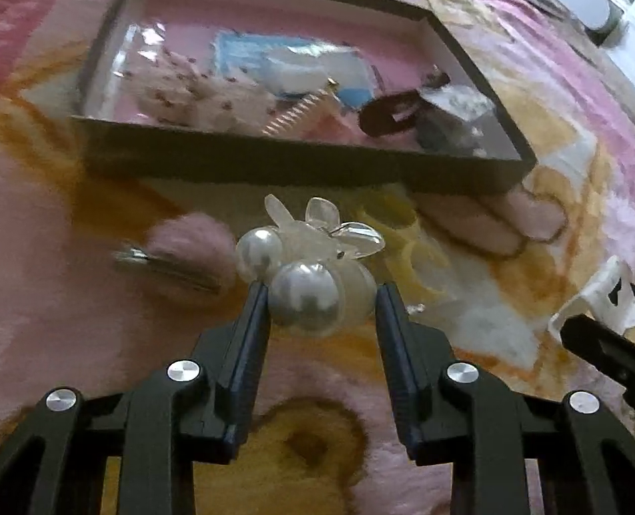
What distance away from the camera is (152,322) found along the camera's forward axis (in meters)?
0.165

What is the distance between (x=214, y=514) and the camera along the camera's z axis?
0.432 feet

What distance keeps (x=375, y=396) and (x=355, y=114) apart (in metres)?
0.195

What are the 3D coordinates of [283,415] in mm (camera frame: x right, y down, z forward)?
(-14, 66, 162)

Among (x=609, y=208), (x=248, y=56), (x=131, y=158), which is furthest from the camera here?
(x=609, y=208)

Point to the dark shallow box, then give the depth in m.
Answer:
(295,166), 0.214 m

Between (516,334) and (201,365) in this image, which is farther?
(516,334)

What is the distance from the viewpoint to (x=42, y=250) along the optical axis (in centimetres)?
16.4

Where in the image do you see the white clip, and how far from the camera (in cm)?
[605,299], 16.2 cm

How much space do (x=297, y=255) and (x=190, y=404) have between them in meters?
0.063

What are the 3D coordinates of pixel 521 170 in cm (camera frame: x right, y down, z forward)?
(14.7, -5.9, 26.6)

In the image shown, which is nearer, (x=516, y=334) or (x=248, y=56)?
(x=516, y=334)

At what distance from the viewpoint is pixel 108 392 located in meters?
0.143

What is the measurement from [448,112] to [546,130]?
20.4 cm

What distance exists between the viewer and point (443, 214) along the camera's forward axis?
0.852 feet

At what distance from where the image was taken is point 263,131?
0.196 metres

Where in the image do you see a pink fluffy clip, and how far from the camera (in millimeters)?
(189,256), 156 millimeters

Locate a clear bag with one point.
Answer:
[399,232]

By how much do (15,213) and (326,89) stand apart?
20.1 cm

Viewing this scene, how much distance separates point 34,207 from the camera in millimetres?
173

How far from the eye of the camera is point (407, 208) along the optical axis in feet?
0.772
